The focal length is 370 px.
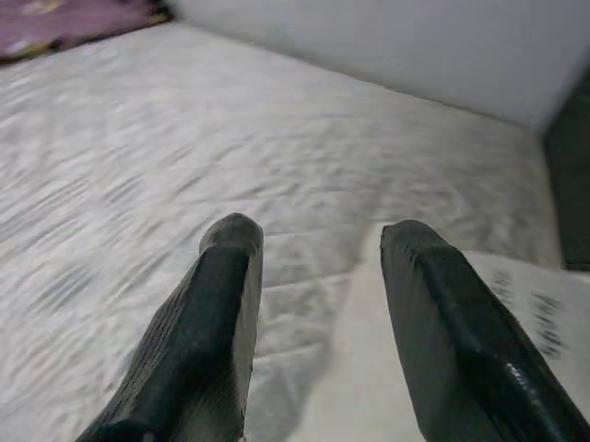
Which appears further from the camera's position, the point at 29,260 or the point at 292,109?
the point at 292,109

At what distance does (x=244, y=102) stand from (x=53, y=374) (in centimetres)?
69.8

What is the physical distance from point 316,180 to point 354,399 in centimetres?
46.1

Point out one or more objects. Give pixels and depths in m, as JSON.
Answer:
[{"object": "pillow", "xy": [539, 299], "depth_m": 0.363}]

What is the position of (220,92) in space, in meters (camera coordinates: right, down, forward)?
(-0.189, -0.314, 0.939)

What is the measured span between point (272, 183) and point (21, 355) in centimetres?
43.8

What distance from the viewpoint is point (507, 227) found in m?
0.697

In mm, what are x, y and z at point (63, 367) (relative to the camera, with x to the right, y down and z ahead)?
(-250, 161, 402)

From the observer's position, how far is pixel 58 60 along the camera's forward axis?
3.158ft

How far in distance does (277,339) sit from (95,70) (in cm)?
85.9

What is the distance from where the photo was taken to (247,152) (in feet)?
2.490

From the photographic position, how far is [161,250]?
1.767 feet

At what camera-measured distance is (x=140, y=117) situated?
0.808 metres

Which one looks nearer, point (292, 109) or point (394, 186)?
point (394, 186)

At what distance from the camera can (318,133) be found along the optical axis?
85.7 cm

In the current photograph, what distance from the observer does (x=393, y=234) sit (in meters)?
0.095

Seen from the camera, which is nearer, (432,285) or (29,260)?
(432,285)

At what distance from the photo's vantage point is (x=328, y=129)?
0.877 meters
